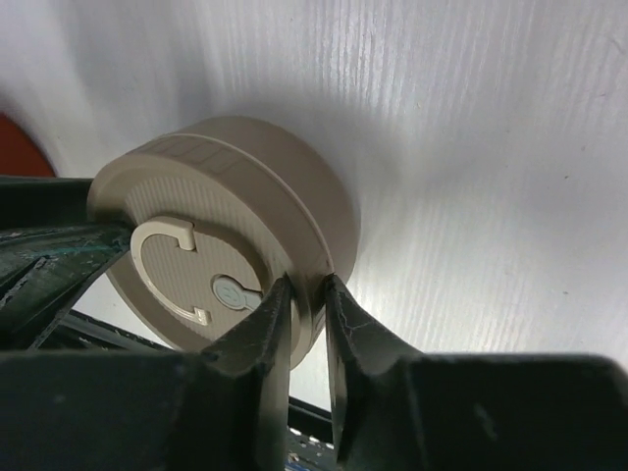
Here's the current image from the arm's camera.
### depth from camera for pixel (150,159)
5.4 inches

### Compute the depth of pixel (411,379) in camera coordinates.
1.3 inches

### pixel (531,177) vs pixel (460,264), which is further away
pixel (460,264)

